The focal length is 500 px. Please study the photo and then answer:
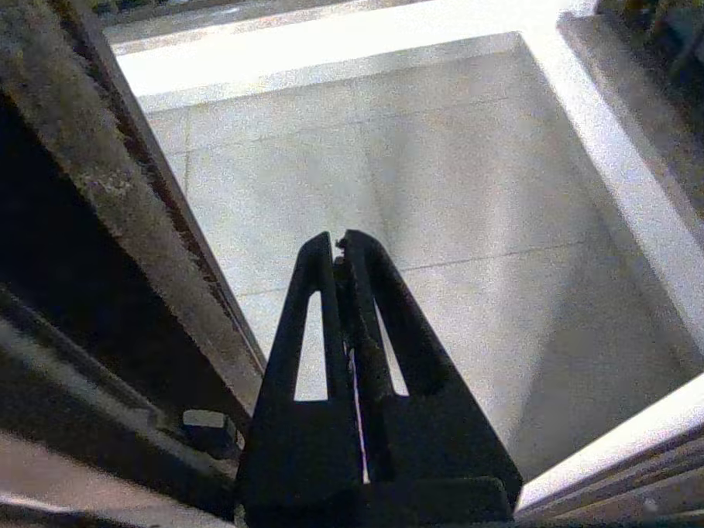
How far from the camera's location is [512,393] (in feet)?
4.15

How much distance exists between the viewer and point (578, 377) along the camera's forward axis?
1.28 m

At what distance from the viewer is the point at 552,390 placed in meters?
1.27

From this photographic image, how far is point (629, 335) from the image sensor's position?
132.4 cm

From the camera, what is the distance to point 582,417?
4.054ft

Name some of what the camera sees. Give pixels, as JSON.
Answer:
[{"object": "balcony floor", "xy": [458, 176]}]
